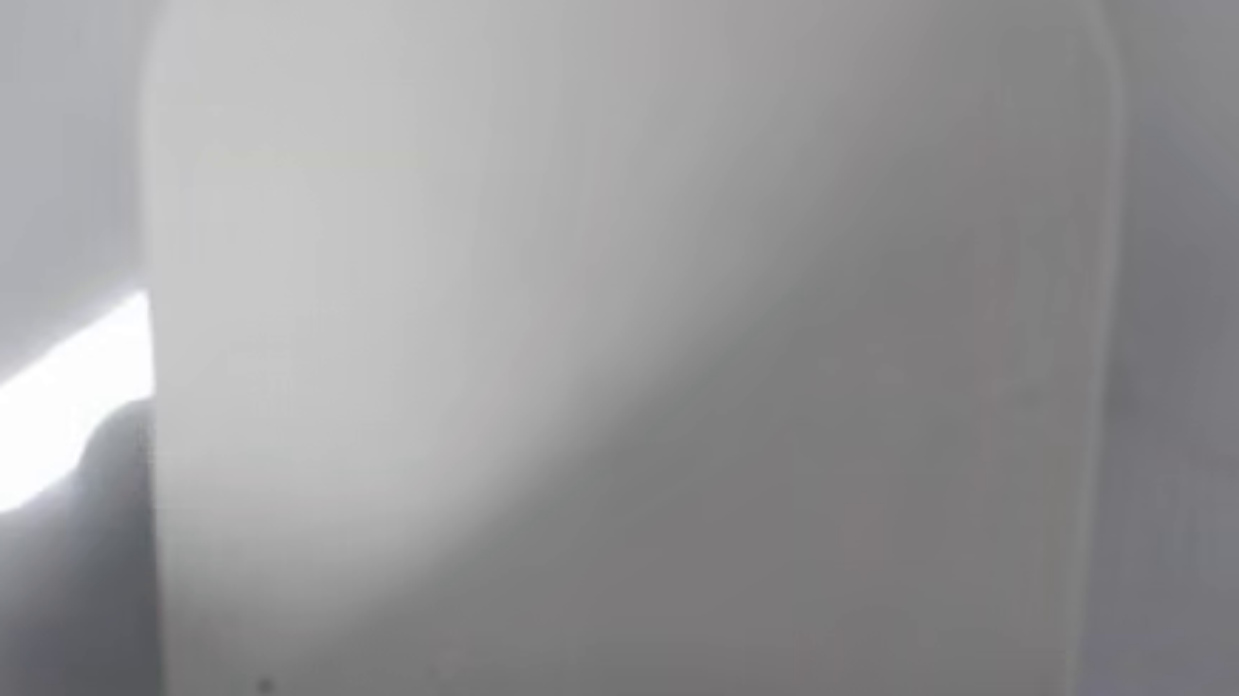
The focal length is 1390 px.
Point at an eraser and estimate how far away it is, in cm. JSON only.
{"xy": [612, 470], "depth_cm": 8.8}
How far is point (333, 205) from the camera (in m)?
0.085
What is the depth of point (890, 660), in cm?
9.2
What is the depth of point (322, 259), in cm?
8.6
